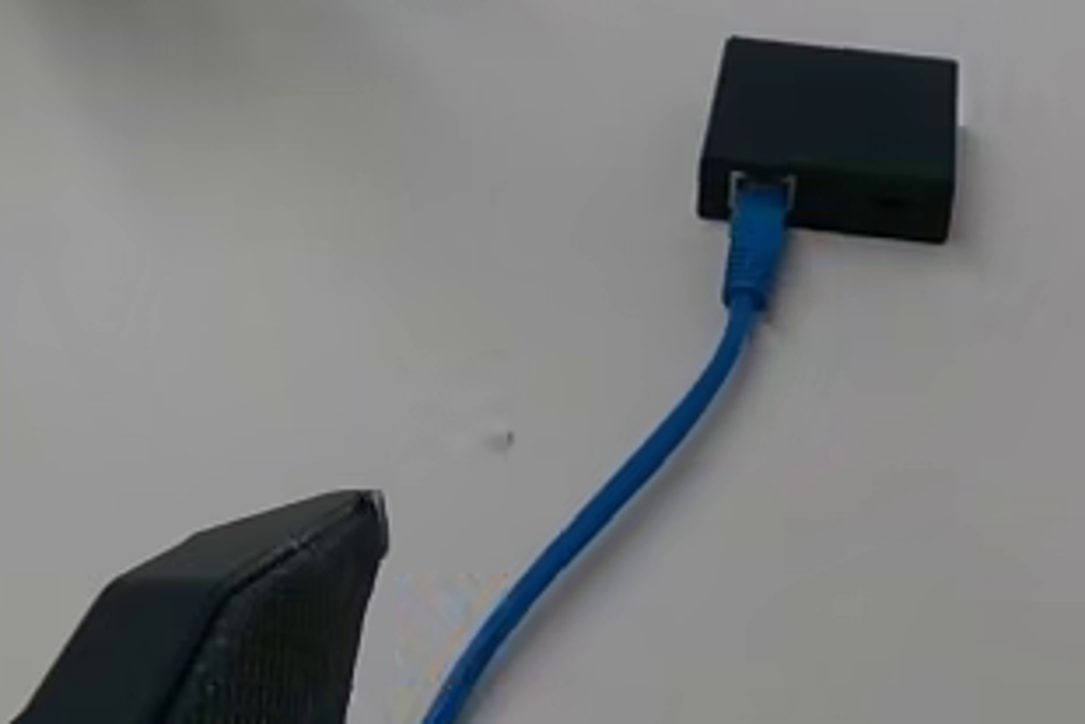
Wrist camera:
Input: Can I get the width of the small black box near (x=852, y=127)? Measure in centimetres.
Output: 5.1 centimetres.
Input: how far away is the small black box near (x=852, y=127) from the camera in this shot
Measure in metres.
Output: 0.292 metres.
